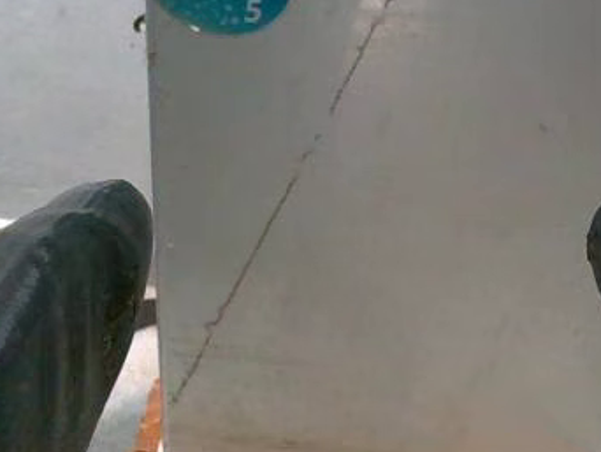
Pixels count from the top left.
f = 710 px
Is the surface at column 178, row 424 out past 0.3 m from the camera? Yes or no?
yes
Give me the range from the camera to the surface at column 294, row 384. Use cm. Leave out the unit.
55
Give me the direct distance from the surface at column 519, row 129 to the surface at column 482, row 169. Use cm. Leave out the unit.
3
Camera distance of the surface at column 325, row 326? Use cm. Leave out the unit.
50
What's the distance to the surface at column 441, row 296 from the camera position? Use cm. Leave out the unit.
48
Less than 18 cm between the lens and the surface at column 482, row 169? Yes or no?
no
